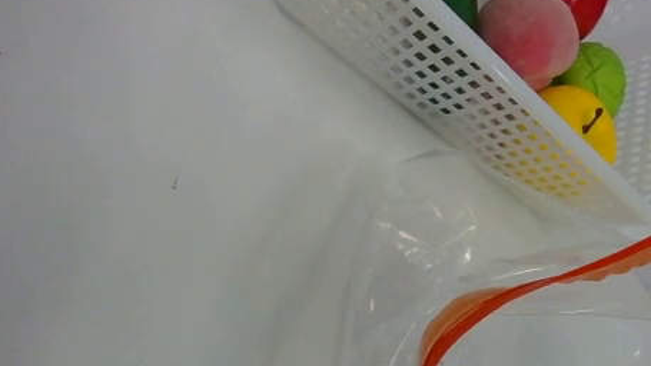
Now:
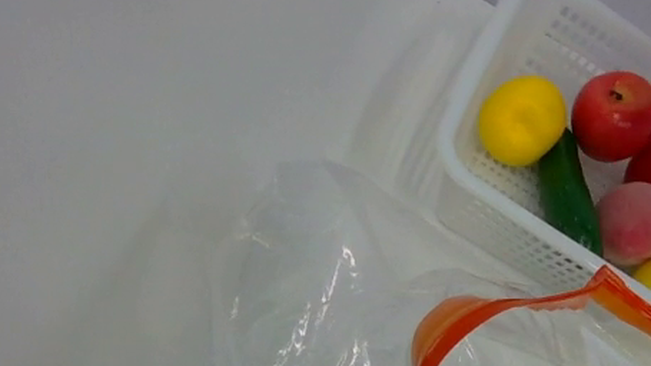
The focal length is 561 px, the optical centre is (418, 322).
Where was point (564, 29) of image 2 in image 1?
out of view
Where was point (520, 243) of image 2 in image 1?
[396, 41]
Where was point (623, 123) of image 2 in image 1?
out of view
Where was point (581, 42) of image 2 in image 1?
out of view
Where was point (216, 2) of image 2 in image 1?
out of view
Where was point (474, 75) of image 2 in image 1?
out of view
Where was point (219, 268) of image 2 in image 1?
out of view
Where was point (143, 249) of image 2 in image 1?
out of view
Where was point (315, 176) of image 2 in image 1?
out of view
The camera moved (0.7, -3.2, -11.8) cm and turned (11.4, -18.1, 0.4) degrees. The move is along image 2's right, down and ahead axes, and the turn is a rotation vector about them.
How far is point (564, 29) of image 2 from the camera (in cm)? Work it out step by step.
In image 1: out of view, so can't triangulate
Estimated depth ≈ 51.5 cm
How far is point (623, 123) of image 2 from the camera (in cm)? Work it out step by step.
In image 1: out of view, so can't triangulate
Estimated depth ≈ 49.3 cm
